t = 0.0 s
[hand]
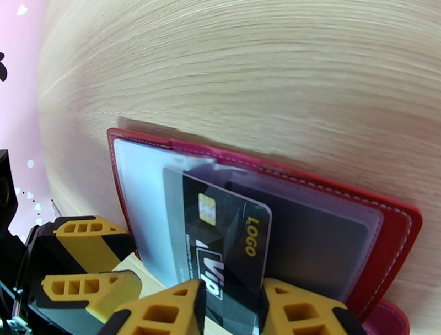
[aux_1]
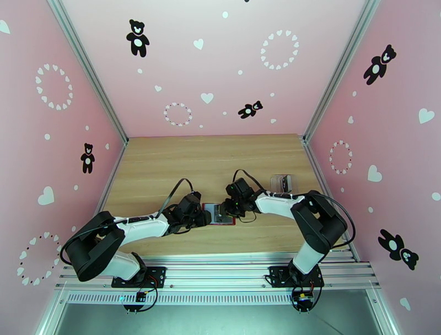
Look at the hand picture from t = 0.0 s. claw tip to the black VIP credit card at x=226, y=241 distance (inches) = 0.9
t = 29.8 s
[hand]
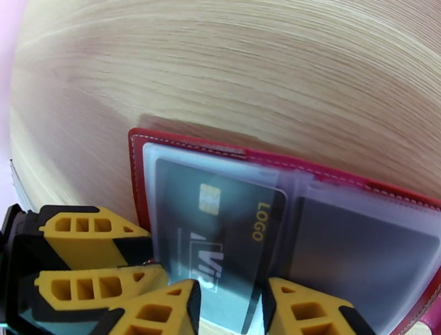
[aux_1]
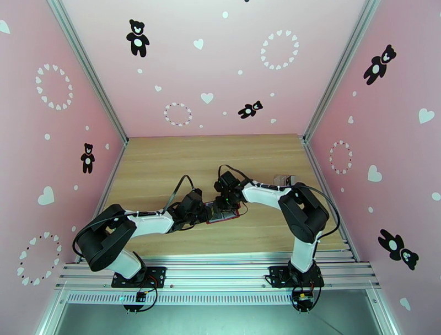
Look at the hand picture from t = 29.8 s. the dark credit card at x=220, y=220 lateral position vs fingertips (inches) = left by 0.2
